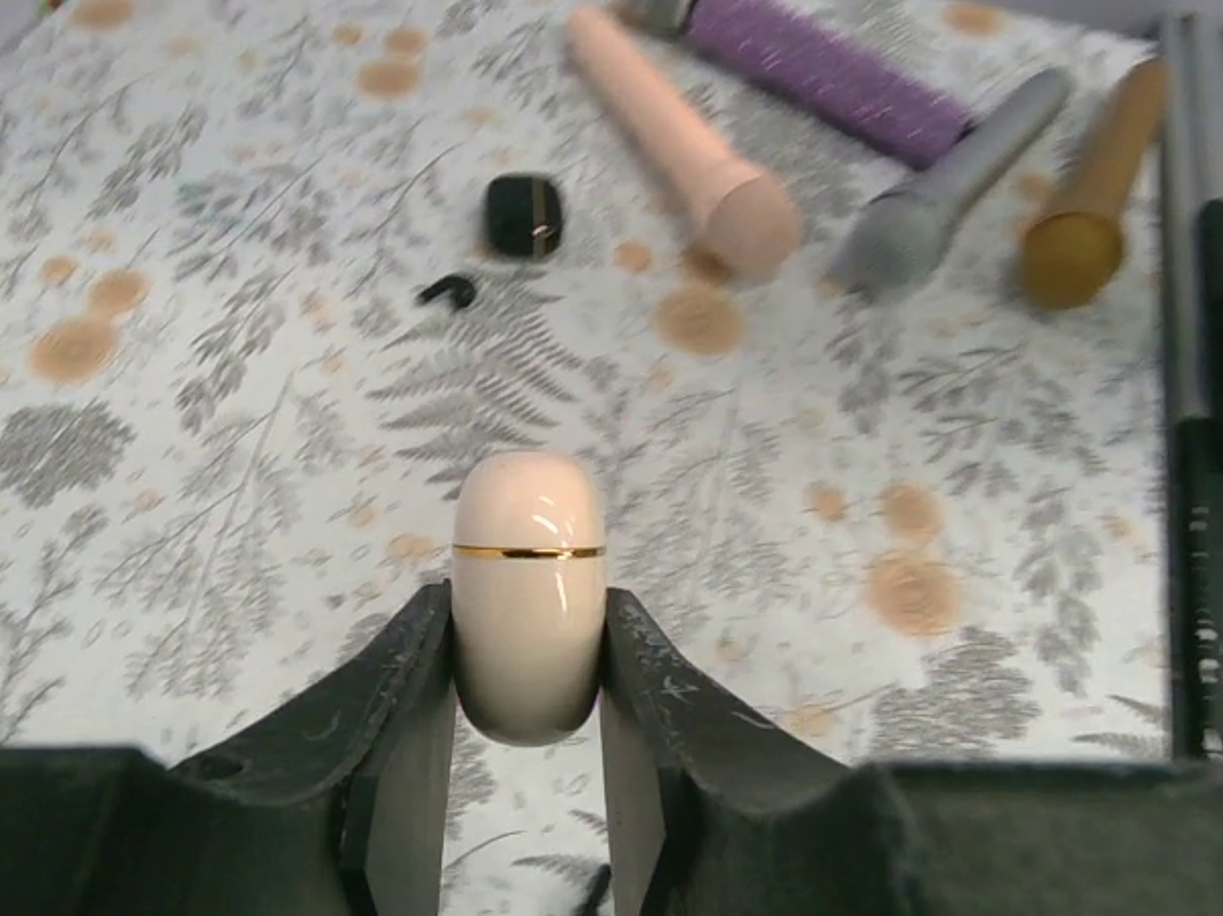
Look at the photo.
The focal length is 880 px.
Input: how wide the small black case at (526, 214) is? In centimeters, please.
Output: 4.1 centimeters.
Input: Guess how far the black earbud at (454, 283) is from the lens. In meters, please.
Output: 0.450 meters.
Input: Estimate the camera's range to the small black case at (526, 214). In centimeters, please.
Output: 46.2 centimeters.
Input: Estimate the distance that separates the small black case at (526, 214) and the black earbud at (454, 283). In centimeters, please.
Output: 5.5 centimeters.
